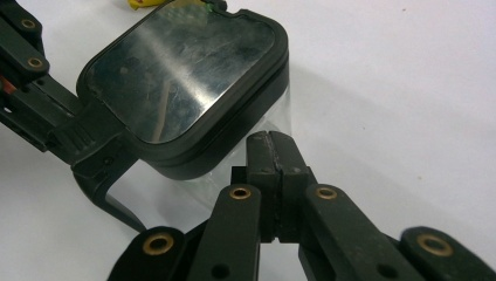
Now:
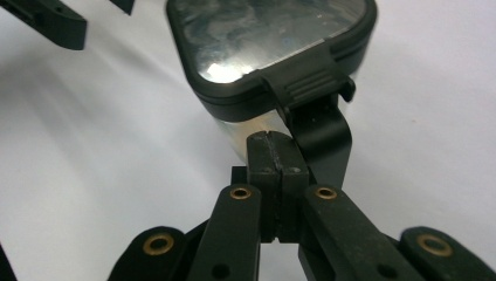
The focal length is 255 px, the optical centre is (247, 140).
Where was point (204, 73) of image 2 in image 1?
moved
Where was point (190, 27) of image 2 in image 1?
moved
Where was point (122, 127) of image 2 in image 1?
hidden
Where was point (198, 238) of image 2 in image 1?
on the gripper
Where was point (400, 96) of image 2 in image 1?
[404, 149]
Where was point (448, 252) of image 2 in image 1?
on the gripper
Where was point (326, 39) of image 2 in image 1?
moved
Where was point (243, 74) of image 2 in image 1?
moved
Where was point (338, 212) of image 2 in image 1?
on the gripper
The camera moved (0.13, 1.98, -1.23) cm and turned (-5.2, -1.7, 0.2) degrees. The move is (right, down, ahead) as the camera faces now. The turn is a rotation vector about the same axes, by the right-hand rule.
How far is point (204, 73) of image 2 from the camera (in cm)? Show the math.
Same point in image 1: it moved, so can't triangulate
Depth ≈ 10.0 cm
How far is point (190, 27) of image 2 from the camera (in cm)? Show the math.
Same point in image 1: it moved, so can't triangulate
Depth ≈ 11.2 cm
